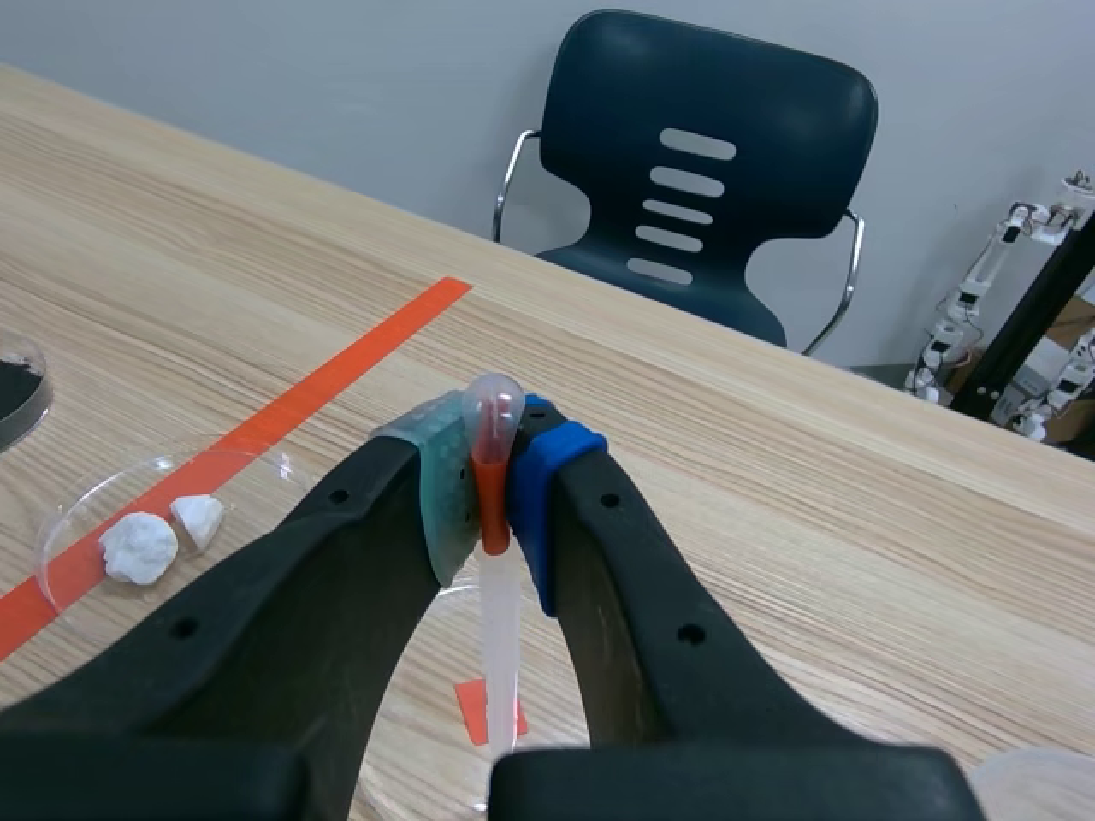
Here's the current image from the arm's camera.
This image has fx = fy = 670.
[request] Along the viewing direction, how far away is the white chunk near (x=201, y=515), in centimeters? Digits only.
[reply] 24
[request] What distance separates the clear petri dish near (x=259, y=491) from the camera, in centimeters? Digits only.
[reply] 27
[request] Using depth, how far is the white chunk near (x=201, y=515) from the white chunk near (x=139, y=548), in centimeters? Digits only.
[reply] 2
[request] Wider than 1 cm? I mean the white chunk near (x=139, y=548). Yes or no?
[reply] yes
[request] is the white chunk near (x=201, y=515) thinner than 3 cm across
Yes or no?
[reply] yes
